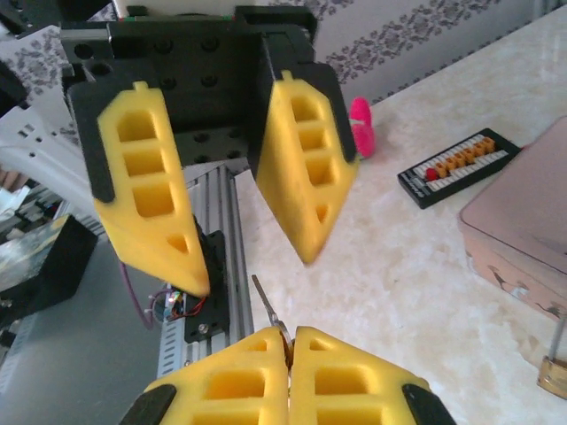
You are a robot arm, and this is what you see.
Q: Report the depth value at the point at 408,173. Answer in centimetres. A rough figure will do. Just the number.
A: 50
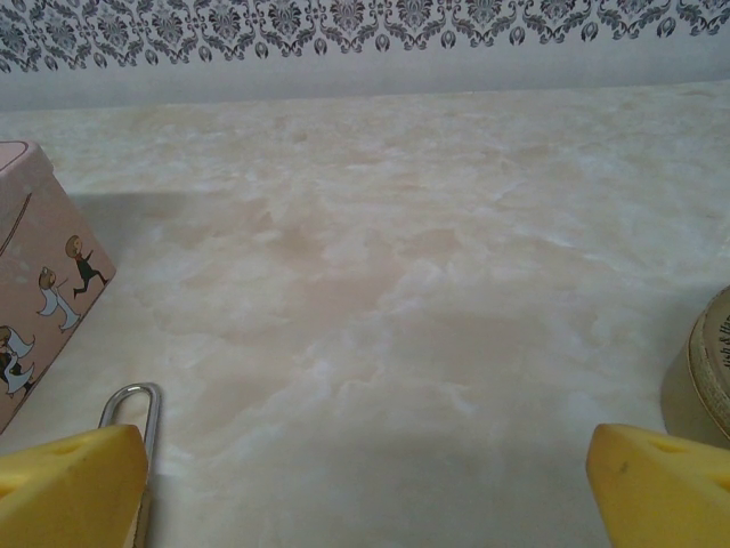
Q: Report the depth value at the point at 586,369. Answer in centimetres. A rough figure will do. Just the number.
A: 20
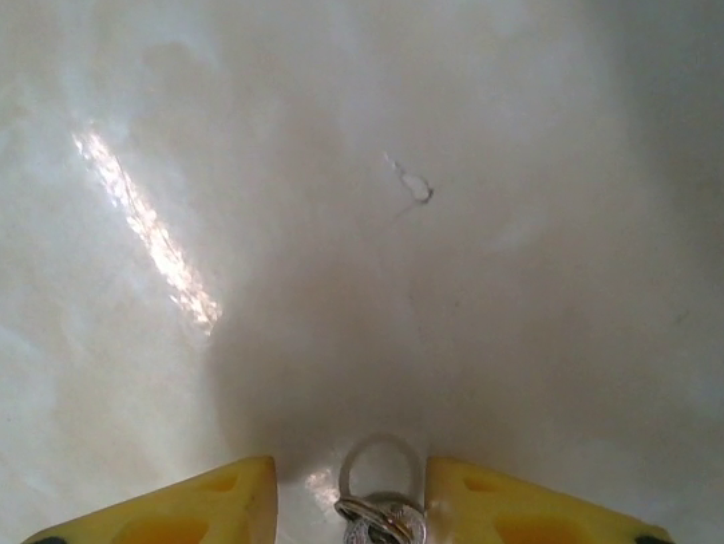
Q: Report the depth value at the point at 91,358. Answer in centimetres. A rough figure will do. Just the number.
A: 9
